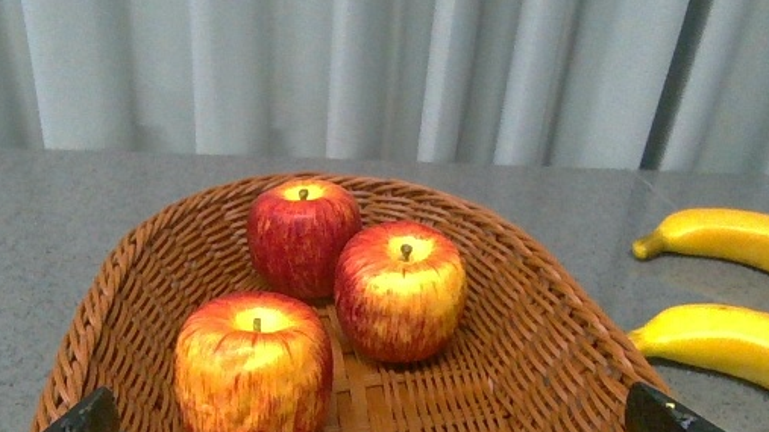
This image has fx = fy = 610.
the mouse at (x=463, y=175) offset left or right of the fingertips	Not in this picture
sideways alignment to the apple basket at (x=125, y=317)	0.098 m to the left
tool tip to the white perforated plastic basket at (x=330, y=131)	No white perforated plastic basket in view
